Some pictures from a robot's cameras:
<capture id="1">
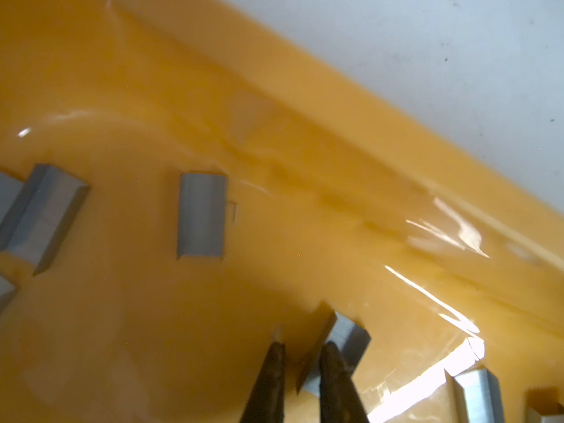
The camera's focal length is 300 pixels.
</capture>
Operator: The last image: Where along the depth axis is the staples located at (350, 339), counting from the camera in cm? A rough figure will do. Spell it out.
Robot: Ten centimetres.
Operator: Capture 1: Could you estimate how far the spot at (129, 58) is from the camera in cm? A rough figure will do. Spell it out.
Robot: Nine centimetres.
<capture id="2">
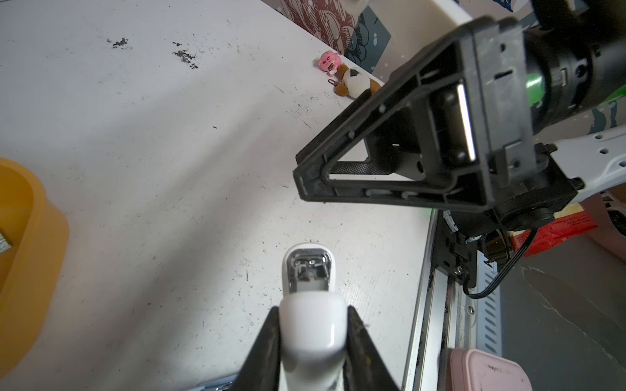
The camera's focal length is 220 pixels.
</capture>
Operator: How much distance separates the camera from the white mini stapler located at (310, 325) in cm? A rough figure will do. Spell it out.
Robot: Seven centimetres.
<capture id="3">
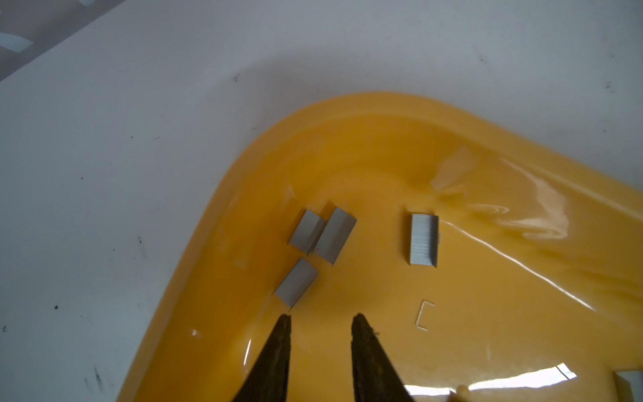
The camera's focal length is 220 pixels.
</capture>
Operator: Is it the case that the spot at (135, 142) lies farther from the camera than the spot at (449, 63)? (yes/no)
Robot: Yes.
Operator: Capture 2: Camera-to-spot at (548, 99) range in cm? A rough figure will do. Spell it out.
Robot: Eleven centimetres.
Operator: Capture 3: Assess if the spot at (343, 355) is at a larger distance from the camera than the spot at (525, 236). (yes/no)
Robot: Yes.
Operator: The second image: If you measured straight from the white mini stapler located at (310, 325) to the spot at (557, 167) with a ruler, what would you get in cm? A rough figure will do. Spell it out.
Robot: Thirty-three centimetres.
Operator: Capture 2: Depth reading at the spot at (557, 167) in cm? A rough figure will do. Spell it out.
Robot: Twenty-five centimetres.
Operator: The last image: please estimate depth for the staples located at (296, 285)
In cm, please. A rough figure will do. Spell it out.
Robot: Twelve centimetres.
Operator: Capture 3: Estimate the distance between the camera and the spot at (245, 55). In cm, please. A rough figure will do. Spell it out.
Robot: Fourteen centimetres.
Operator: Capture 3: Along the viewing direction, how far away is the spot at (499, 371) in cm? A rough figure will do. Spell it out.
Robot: Eleven centimetres.
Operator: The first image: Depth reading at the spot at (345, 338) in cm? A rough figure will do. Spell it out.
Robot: Ten centimetres.
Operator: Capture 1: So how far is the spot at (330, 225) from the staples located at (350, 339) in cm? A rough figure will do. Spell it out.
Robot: Four centimetres.
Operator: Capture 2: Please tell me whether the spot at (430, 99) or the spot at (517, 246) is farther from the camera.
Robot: The spot at (517, 246).
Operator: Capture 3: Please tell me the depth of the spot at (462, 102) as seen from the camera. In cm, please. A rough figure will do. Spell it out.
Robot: Twelve centimetres.
